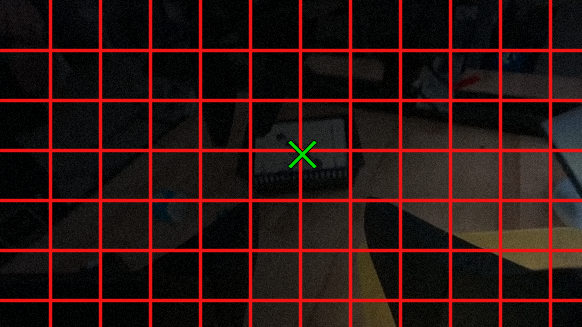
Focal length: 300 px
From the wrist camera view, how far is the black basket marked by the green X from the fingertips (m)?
0.268 meters
